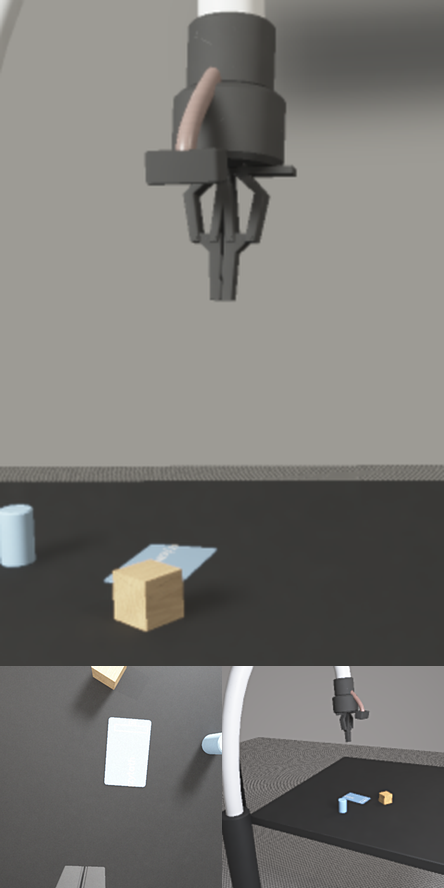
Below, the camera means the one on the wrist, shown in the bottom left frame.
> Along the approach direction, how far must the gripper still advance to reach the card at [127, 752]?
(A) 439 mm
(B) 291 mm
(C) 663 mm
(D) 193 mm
D
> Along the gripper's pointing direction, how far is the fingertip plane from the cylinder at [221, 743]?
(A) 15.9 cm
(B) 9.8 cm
A
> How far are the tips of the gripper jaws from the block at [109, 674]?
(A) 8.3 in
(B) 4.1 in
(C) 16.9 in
A
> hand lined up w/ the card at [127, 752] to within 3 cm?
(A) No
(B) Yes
A
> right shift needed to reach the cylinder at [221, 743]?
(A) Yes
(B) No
A
